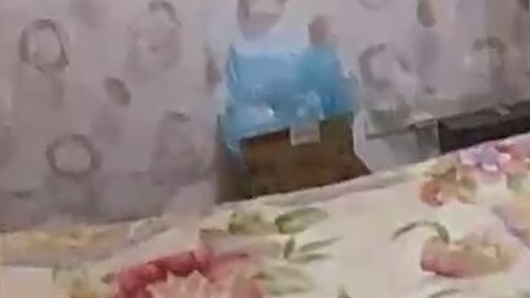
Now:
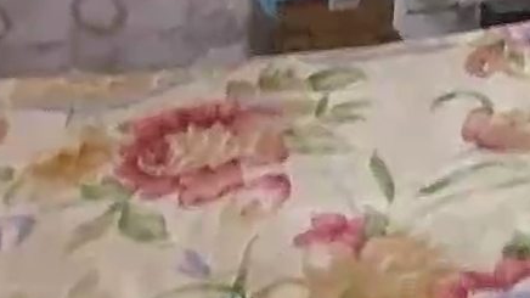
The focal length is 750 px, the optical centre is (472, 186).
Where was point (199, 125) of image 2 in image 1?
[178, 274]
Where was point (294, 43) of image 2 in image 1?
[260, 182]
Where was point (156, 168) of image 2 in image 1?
out of view
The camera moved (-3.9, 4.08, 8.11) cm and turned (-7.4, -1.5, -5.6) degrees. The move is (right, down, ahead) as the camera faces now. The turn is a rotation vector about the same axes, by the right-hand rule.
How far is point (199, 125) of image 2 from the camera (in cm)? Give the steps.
In image 1: (178, 274)
Lens distortion: too large to triangulate
Estimated depth ≈ 111.6 cm
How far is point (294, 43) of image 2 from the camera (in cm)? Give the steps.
In image 1: (260, 182)
Lens distortion: too large to triangulate
Estimated depth ≈ 178.2 cm
